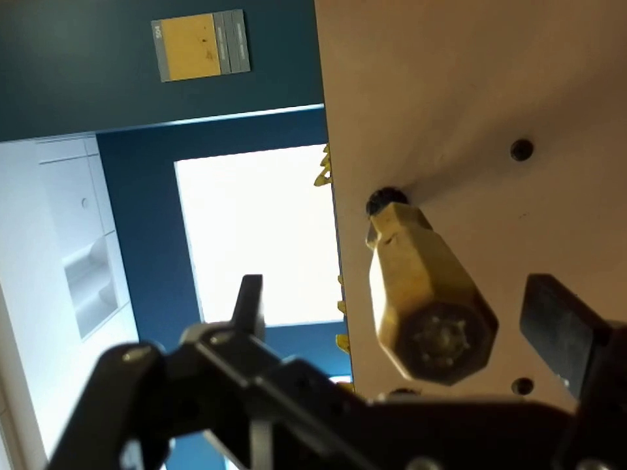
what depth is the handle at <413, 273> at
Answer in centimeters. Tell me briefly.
The range from the camera to the handle at <413, 273> is 15.6 centimeters.
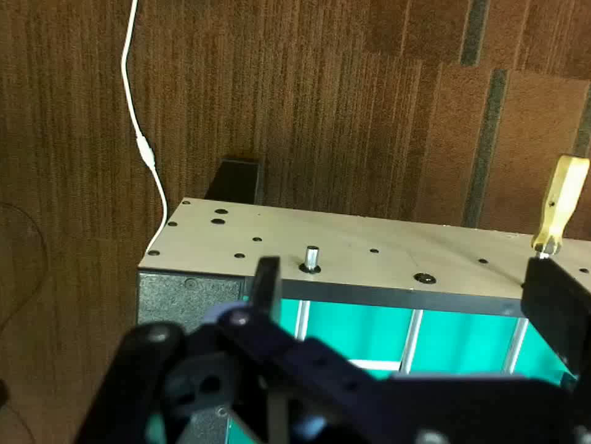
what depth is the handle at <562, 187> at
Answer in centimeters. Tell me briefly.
The range from the camera to the handle at <562, 187> is 52.9 centimeters.
